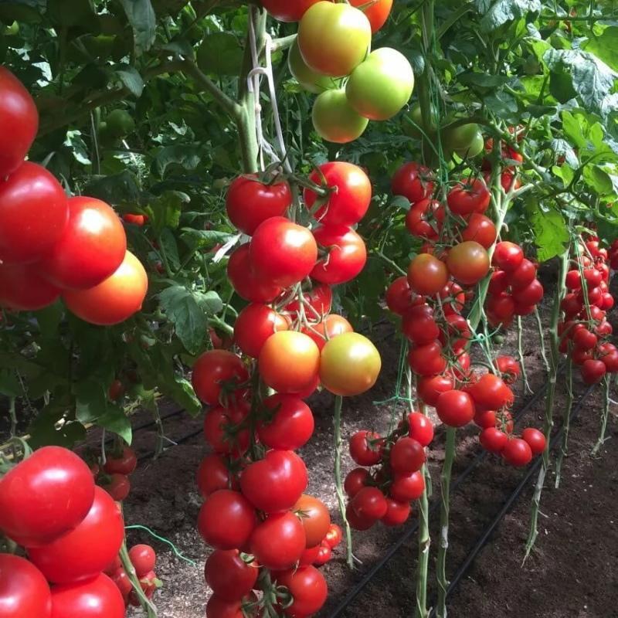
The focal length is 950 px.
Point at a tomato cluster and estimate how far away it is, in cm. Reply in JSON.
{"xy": [387, 473], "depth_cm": 159.5}
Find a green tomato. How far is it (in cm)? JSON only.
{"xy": [381, 84], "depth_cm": 83.5}
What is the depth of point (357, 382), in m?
0.837
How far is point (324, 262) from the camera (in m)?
0.886
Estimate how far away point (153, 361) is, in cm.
120.9
